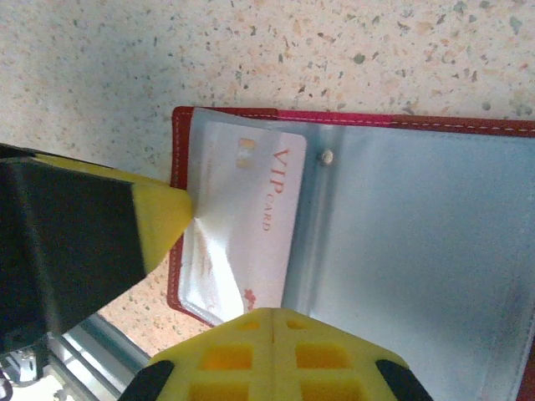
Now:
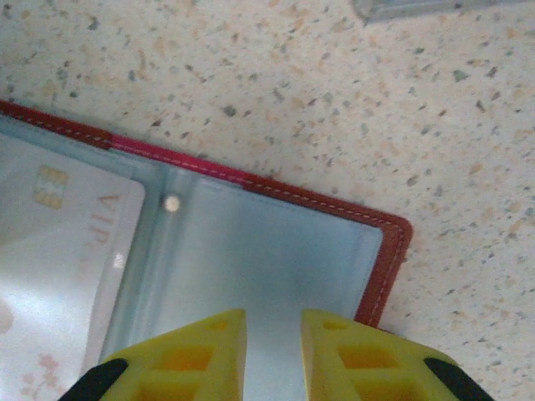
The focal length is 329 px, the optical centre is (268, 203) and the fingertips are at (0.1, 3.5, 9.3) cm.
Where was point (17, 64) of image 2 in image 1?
[215, 78]
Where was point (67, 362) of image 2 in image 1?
[260, 298]
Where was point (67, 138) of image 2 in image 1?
[247, 118]
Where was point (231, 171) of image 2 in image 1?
[369, 116]
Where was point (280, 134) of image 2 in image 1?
[411, 63]
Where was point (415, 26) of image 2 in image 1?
out of view
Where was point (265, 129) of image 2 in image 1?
[395, 64]
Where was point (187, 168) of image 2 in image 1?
[330, 123]
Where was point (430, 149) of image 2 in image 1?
out of view
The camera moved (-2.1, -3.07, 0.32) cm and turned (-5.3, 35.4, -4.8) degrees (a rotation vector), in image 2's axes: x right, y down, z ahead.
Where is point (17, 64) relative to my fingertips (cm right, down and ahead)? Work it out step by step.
Same point in image 1: (215, 78)
Lens distortion: small
Corrected for the turn = (215, 78) rotated by (5.3, -35.4, 4.8) degrees = (-47, -32)
Shift in y = -32 - 64 = -96 px
Pixels from centre = -32 - 203 = -235 px
Depth = (focal length * move down - pixels from centre * move ahead) / shift = (329 * (-3.07) - (-235) * 0.32) / (-96) = (-1010.03 - (-75.2)) / (-96) = -934.83 / (-96) = 9.7 cm
Right of the camera = (x - centre x) * depth / focal length = (17 - 268) * 9.7 / 329 = -7.4 cm
Down from the camera = (y - centre y) * depth / focal length = (64 - 203) * 9.7 / 329 = -4.1 cm
From the fingertips = (right, down, depth) - fingertips = (-7.4, -4.1, 9.7) - (0.1, 3.5, 9.3) = (-7.5, -7.6, 0.4) cm
Would the fingertips close on that exact spot? no
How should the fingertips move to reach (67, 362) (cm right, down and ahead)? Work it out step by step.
Same point in image 1: (260, 298)
Lens distortion: small
Corrected for the turn = (260, 298) rotated by (5.3, -35.4, 4.8) degrees = (16, 273)
Shift in y = 273 - 362 = -89 px
Pixels from centre = 273 - 203 = 70 px
Depth = (focal length * move down - pixels from centre * move ahead) / shift = (329 * (-3.07) - 70 * 0.32) / (-89) = (-1010.03 - 22.4) / (-89) = -1032.43 / (-89) = 11.6 cm
Right of the camera = (x - centre x) * depth / focal length = (67 - 268) * 11.6 / 329 = -7.1 cm
Down from the camera = (y - centre y) * depth / focal length = (362 - 203) * 11.6 / 329 = 5.6 cm
From the fingertips = (right, down, depth) - fingertips = (-7.1, 5.6, 11.6) - (0.1, 3.5, 9.3) = (-7.2, 2.1, 2.3) cm
Would the fingertips close on that exact spot? no
